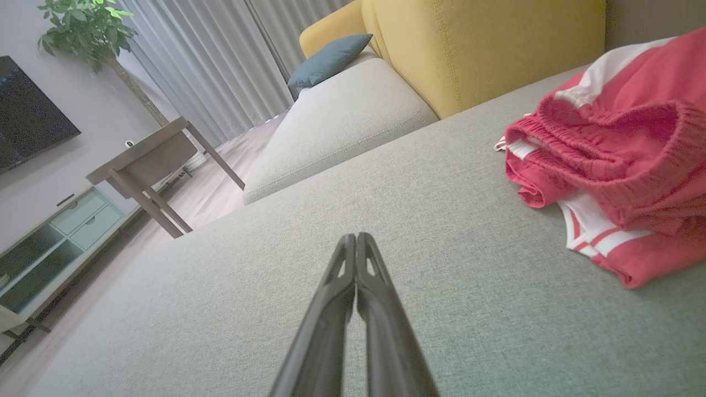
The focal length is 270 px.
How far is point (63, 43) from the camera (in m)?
2.35
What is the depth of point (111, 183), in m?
1.06
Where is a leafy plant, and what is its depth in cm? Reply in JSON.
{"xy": [89, 27], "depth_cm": 241.4}
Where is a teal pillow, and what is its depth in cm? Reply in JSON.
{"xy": [328, 60], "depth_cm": 156.2}
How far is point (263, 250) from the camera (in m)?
0.35
